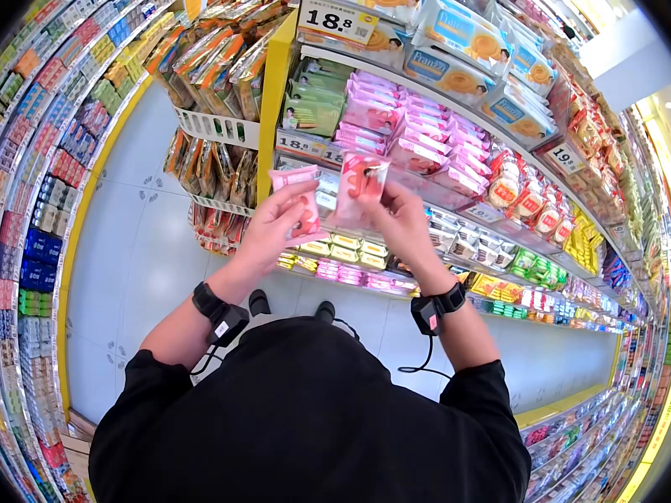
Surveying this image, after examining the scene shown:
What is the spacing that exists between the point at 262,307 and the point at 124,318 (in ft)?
3.859

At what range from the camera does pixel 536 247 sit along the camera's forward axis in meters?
0.627

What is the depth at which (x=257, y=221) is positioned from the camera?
1.136ft

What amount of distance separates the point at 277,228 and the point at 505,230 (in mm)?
579

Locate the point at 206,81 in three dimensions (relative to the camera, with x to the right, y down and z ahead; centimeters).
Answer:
(-19.2, -25.7, 28.9)

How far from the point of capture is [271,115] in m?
0.387

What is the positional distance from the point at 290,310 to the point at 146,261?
4.472 ft

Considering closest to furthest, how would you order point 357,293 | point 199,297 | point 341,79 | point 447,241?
point 199,297 → point 341,79 → point 447,241 → point 357,293

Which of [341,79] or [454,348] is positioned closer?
[454,348]

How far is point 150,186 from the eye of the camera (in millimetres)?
1453

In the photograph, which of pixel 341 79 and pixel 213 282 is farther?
pixel 341 79

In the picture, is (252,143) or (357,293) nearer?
(252,143)

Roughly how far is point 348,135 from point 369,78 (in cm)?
13.8

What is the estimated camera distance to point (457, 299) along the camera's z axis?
1.154 feet

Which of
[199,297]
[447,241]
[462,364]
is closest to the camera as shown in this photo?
[199,297]

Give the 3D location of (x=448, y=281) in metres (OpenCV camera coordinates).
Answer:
(0.164, 0.043, 0.347)

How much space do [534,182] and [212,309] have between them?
2.463ft

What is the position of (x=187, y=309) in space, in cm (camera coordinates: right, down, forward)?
(-21.6, 8.4, 32.5)

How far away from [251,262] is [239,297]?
0.180ft

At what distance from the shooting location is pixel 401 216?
0.338 m

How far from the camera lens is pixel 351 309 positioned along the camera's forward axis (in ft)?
5.458

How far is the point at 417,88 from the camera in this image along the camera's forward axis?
0.304m

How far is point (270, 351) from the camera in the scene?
0.421m
